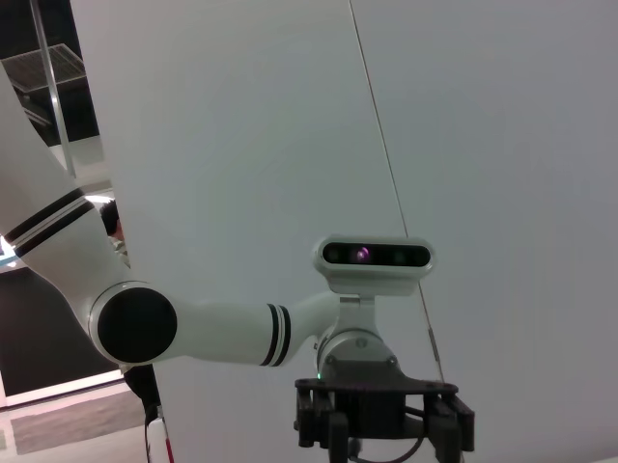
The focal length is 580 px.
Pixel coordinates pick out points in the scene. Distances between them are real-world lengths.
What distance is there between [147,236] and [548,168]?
23.67 inches

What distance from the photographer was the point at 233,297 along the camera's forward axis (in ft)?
2.873

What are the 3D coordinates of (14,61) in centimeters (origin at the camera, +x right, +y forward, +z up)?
(-243.2, 477.4, 139.2)

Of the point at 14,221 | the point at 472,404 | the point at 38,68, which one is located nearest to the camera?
the point at 14,221

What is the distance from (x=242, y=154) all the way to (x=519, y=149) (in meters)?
0.408

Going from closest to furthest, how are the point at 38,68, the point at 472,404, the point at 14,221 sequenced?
the point at 14,221, the point at 472,404, the point at 38,68

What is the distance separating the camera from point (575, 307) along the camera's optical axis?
0.838 meters

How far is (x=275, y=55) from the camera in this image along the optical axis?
0.893 meters

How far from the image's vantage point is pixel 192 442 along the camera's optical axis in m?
0.869

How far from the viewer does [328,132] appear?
88.0 cm

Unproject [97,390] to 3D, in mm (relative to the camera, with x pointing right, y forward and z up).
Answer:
(-1755, 4737, -1265)

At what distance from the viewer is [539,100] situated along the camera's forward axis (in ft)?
2.811

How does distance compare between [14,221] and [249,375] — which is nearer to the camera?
[14,221]

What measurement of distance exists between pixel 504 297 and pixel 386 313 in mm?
170

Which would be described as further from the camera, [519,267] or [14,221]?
[519,267]

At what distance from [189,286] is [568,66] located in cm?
64.3

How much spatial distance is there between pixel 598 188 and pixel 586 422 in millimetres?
330

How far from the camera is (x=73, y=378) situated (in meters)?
4.836

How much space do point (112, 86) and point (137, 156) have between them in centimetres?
11.7

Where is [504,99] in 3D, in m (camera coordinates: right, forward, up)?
(0.276, 0.862, 0.195)

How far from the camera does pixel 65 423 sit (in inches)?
165.27

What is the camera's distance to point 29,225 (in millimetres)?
434
